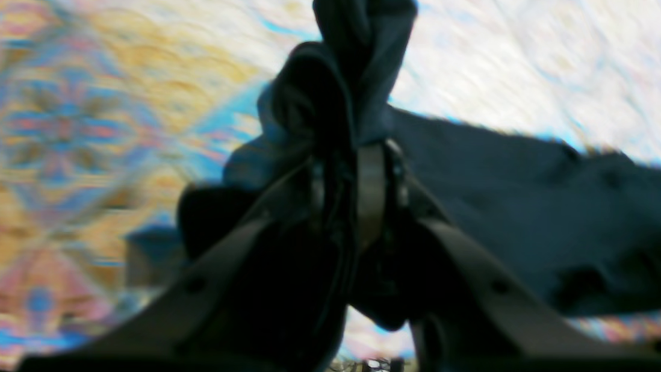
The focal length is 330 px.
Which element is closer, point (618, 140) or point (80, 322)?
point (80, 322)

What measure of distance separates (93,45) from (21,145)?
0.251ft

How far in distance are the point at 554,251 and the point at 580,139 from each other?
111 millimetres

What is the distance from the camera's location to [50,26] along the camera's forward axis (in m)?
0.218

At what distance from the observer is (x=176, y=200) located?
22.9cm

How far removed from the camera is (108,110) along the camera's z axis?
22.3cm

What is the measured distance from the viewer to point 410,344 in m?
0.253

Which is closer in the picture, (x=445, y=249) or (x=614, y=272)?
(x=445, y=249)

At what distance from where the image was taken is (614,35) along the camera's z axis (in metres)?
0.297

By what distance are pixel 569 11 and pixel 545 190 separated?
17.8 cm

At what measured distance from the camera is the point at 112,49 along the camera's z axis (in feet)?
0.732

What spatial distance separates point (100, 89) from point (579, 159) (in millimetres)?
374

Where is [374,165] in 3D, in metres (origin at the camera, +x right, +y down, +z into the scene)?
(0.014, -0.007, 0.102)

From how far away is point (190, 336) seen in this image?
5.5 centimetres

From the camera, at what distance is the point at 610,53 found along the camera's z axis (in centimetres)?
29.6

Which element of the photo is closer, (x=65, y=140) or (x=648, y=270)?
(x=65, y=140)

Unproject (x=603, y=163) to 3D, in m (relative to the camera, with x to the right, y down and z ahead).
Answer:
(0.247, -0.020, 0.275)

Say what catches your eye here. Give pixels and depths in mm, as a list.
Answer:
- table (73, 112): 220 mm
